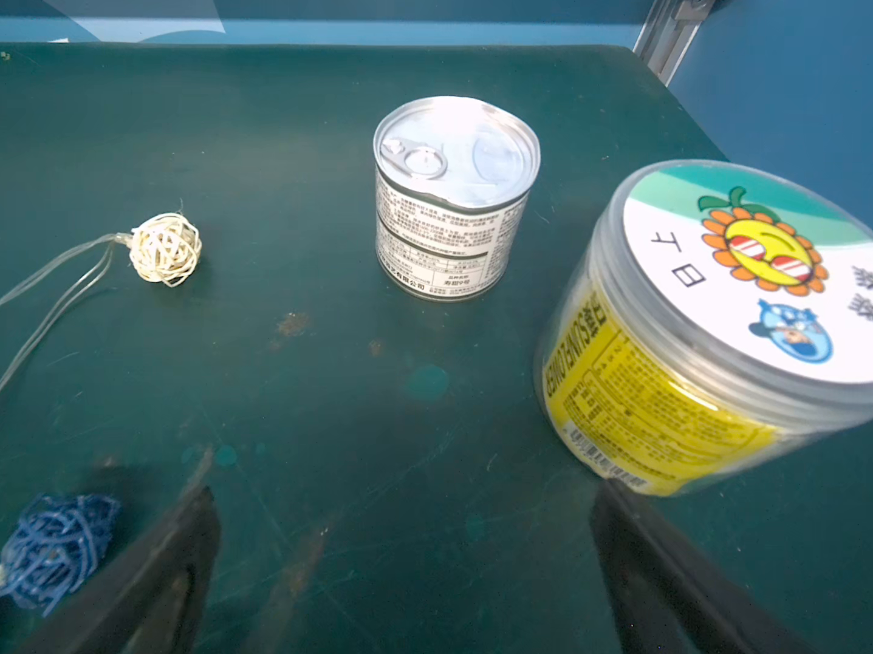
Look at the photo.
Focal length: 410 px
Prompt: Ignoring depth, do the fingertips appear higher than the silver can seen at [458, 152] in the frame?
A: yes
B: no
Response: B: no

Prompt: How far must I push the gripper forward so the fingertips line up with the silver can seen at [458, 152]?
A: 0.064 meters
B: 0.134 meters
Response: B: 0.134 meters

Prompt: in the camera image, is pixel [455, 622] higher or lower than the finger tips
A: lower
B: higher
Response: A: lower

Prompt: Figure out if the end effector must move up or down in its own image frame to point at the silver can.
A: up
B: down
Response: A: up

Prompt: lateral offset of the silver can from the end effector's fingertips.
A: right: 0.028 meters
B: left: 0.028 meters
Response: A: right: 0.028 meters

